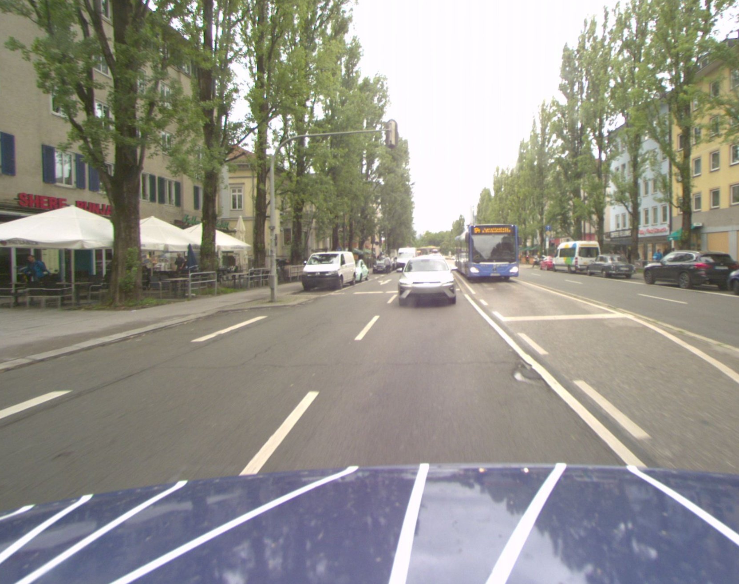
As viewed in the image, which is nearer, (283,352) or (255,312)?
(283,352)

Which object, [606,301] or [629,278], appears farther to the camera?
[629,278]

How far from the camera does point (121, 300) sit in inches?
569

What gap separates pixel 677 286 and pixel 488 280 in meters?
9.43

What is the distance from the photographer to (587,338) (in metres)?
7.14

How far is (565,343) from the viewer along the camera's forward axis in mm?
6966

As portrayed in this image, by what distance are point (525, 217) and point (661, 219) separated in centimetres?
2917

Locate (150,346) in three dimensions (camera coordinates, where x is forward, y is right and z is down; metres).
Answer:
(9.17, -4.38, 1.07)

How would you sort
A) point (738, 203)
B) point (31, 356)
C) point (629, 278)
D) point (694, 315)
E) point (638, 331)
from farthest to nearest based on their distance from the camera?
point (738, 203), point (629, 278), point (694, 315), point (31, 356), point (638, 331)

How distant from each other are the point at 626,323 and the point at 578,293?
25.6ft

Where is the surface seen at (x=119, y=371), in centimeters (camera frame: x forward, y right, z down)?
(711, -384, 121)

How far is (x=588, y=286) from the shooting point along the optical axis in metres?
18.5

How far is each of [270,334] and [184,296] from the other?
31.0ft

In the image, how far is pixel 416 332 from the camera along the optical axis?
8806 millimetres

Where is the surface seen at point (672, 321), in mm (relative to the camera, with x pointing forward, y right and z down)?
(8689, 7185, 724)

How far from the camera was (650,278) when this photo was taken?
59.2ft

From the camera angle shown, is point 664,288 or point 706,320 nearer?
point 706,320

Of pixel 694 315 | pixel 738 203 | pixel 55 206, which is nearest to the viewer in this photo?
pixel 694 315

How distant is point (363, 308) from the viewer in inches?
525

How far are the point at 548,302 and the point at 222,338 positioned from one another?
9338 mm

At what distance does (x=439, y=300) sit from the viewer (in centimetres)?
1409

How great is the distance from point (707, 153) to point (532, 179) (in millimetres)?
28807

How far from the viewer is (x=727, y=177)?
26.4m
